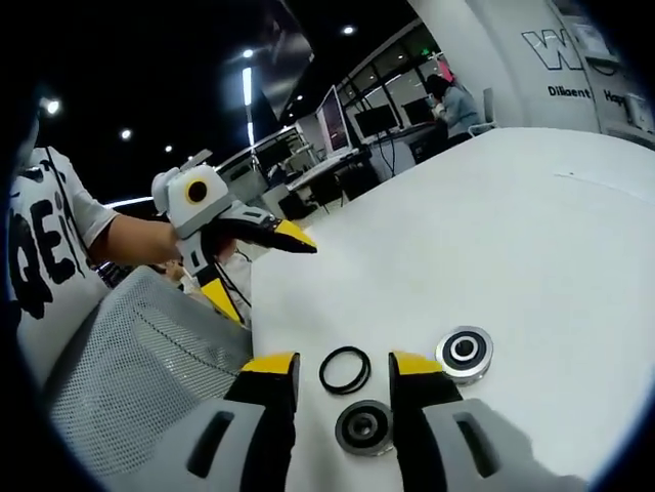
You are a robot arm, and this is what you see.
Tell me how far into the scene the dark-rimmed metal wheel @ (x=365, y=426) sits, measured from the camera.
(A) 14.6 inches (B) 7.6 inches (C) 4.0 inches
(C) 4.0 inches
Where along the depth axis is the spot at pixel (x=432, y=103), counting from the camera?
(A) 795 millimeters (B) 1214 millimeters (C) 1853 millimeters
(C) 1853 millimeters
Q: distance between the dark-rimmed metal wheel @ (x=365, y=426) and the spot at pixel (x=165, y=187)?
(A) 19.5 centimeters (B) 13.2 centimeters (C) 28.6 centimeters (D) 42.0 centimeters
(C) 28.6 centimeters
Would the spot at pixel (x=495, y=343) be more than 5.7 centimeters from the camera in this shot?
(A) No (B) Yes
(B) Yes
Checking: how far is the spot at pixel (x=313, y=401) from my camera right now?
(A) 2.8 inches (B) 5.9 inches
(B) 5.9 inches
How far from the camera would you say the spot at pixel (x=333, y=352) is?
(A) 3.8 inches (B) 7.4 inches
(B) 7.4 inches
